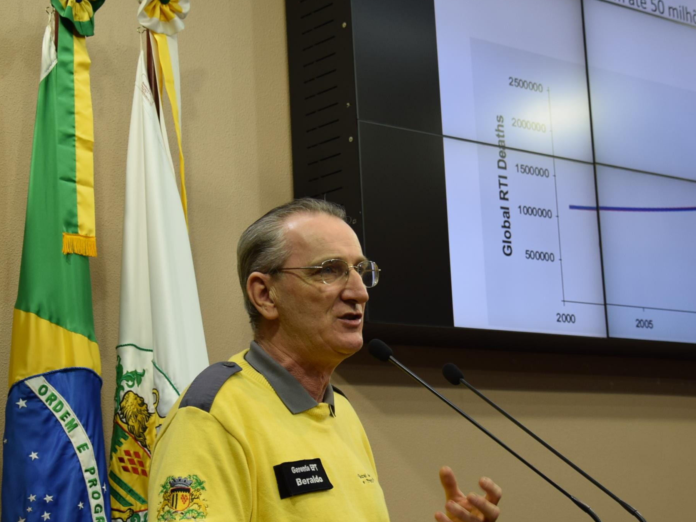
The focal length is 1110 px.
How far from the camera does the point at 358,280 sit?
2.04 m

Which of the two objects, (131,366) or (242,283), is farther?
(131,366)

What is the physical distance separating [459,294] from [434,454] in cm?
56

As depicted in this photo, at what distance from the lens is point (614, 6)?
4164 millimetres

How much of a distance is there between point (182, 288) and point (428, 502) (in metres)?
1.17

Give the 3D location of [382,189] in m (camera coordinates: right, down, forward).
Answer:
(0.10, -0.21, 3.30)

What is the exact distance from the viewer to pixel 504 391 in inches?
147

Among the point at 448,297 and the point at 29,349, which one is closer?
the point at 29,349

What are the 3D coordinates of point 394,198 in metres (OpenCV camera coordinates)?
(0.14, -0.19, 3.32)

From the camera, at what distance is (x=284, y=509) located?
177 centimetres

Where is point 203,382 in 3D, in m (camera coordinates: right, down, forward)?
(-0.24, 0.20, 1.85)

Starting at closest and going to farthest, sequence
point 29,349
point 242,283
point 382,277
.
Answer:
point 242,283, point 29,349, point 382,277

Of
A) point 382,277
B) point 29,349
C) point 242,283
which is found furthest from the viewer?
point 382,277

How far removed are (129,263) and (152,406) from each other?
1.20 ft

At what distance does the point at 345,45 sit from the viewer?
11.1 ft

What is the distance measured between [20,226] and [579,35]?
213 cm

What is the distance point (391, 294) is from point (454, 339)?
0.36 metres

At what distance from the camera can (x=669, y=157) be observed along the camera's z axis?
4159 mm

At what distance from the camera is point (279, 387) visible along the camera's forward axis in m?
1.91

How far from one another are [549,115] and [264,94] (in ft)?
3.31

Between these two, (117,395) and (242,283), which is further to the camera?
(117,395)

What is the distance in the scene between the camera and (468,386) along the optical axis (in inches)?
82.4

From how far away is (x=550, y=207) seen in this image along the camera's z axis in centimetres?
374
